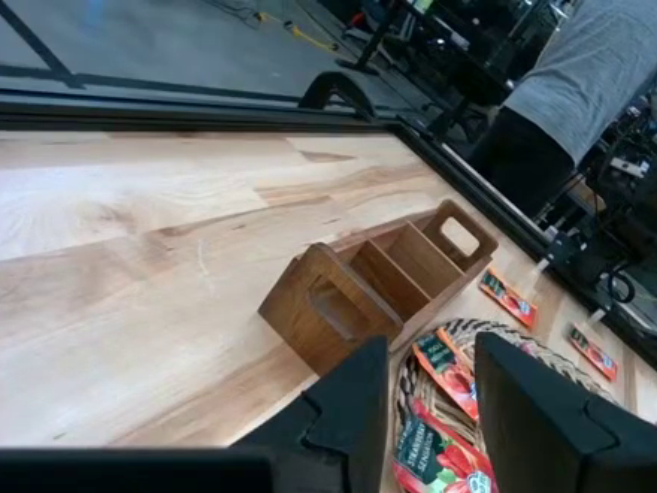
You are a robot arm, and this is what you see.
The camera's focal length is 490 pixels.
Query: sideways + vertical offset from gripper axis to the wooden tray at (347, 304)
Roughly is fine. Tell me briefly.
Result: It's 4 cm left and 6 cm down.
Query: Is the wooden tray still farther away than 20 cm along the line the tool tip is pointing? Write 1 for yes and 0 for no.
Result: 0
